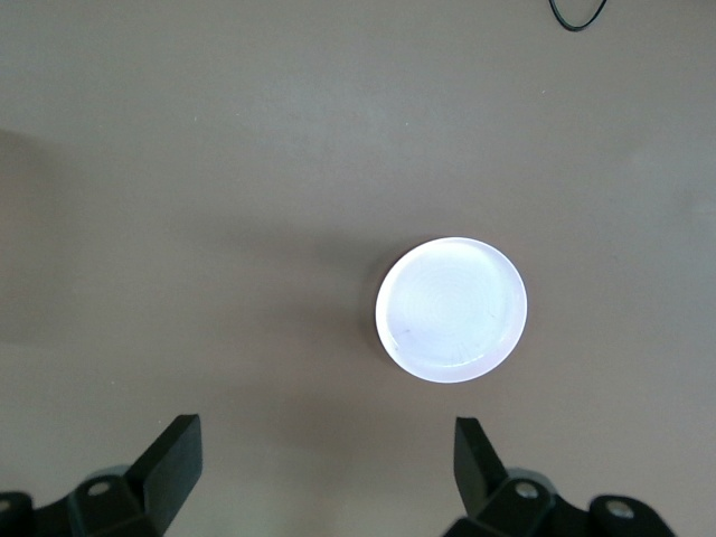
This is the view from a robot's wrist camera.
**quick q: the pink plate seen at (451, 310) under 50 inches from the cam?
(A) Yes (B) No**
(A) Yes

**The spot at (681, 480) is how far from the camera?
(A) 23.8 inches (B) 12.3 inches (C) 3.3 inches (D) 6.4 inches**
(A) 23.8 inches

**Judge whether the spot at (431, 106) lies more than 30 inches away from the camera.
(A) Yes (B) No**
(B) No

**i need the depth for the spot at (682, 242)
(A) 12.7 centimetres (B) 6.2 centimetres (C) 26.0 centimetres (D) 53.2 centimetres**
(D) 53.2 centimetres

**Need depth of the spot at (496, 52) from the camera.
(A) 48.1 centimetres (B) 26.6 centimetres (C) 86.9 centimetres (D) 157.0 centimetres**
(A) 48.1 centimetres

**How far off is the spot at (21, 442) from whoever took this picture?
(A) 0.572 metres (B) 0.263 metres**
(A) 0.572 metres

